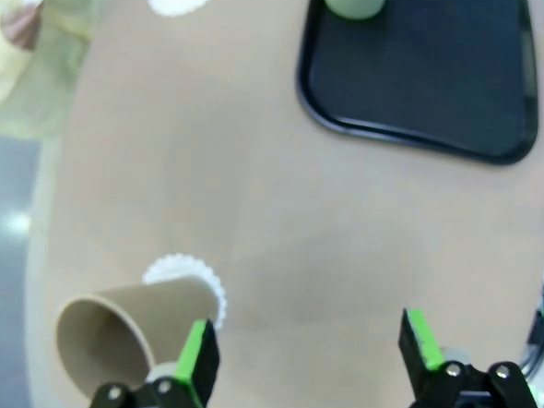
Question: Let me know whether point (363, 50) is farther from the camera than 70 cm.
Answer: no

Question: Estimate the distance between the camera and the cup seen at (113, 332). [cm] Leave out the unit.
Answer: 25.4

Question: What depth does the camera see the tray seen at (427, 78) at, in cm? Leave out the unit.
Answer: 30.5

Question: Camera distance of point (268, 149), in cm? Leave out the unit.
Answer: 33.1

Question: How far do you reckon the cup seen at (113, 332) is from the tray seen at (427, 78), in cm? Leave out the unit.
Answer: 38.3

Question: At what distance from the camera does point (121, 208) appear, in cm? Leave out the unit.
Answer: 35.7

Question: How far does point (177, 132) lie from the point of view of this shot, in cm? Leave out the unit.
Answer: 34.8

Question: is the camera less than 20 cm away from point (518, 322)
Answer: no

